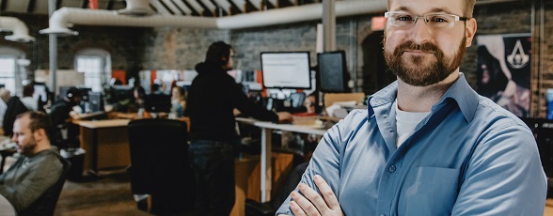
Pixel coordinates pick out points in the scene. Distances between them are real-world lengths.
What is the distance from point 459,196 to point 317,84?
11.7 ft

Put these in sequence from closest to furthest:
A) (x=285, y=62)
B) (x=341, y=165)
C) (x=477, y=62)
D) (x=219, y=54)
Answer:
(x=341, y=165), (x=219, y=54), (x=285, y=62), (x=477, y=62)

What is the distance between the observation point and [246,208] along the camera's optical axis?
3.48 meters

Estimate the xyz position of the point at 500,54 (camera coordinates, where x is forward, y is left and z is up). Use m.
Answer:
(8.45, -3.30, 0.78)

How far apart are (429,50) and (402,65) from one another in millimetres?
71

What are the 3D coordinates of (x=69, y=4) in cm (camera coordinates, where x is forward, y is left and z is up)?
(1808, 616, 310)

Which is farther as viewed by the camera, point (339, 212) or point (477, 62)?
point (477, 62)

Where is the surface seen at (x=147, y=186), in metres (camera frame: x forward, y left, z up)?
(4.79, 1.03, -0.63)

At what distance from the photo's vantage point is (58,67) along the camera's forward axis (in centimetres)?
1835

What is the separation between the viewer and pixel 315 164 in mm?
1671

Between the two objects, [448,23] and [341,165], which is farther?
[341,165]

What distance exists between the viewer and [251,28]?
14.8 meters

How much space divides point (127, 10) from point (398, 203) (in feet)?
30.3

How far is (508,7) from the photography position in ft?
27.8

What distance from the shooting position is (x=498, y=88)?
844 cm

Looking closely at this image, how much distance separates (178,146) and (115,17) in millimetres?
10050

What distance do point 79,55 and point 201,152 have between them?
613 inches

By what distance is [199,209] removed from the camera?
4555mm

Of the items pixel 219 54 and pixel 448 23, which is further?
pixel 219 54

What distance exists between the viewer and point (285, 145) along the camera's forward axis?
21.1ft

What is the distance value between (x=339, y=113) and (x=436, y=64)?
2828mm

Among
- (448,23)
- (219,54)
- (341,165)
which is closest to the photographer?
(448,23)

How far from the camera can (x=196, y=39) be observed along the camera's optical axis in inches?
676
